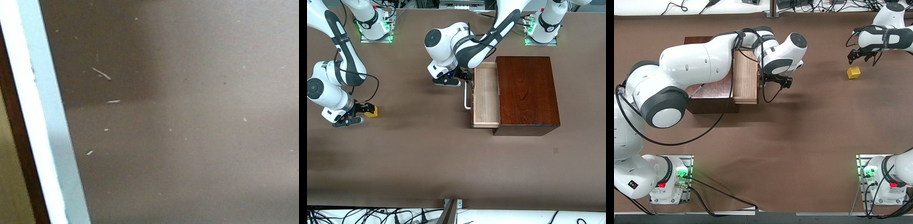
Prompt: Can you tell me which is farther away, the handle near column 39, row 111 or pixel column 256, row 43?
Response: pixel column 256, row 43

Prompt: Please tell me the depth of pixel column 53, row 221 as seen from the camera. I need it in inches.
Response: 5.6

Prompt: Find the depth of pixel column 146, row 113. I need it in inches.
Response: 11.4

